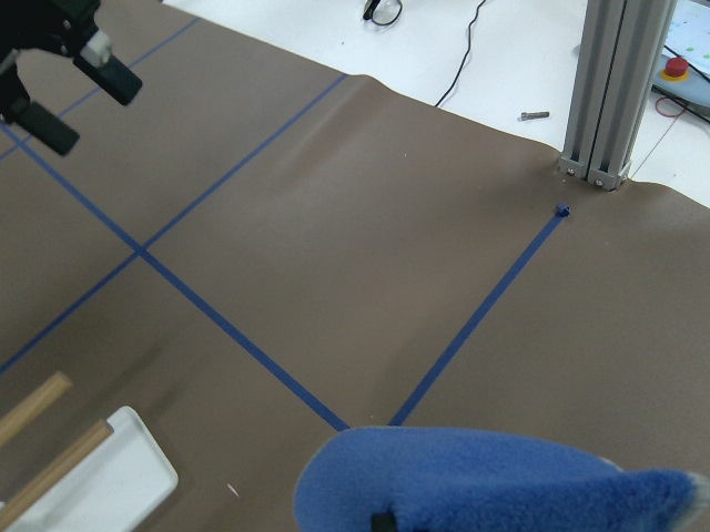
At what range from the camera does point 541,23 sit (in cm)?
91.9

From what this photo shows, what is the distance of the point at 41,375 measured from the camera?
1.910 feet

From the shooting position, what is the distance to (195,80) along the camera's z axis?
0.874 metres

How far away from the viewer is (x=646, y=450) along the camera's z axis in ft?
1.346

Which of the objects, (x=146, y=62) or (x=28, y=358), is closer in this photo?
(x=28, y=358)

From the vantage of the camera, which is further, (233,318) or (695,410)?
(233,318)

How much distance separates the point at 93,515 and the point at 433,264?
410 millimetres

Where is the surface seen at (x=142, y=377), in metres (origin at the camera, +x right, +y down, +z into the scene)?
(-0.230, 0.122, 0.552)

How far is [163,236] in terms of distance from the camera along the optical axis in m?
0.670

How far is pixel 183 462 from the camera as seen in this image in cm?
48.6

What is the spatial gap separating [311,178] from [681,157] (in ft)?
1.643

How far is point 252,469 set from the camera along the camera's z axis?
468 mm

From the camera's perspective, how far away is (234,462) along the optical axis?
47.6 cm

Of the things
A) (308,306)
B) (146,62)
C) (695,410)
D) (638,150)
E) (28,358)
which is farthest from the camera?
(146,62)

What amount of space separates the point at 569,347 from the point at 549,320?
0.103 ft

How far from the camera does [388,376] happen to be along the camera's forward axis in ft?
1.618

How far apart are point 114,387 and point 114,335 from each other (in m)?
0.068

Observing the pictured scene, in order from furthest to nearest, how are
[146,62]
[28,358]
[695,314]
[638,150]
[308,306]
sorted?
[146,62] → [638,150] → [28,358] → [308,306] → [695,314]

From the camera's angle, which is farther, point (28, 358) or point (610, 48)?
point (28, 358)

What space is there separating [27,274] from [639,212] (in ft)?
2.476

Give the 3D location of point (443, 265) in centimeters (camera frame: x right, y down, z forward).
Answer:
(9.4, 0.1, 55.3)

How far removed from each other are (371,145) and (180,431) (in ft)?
1.374

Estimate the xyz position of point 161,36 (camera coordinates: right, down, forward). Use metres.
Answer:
(-0.379, -0.444, 0.995)
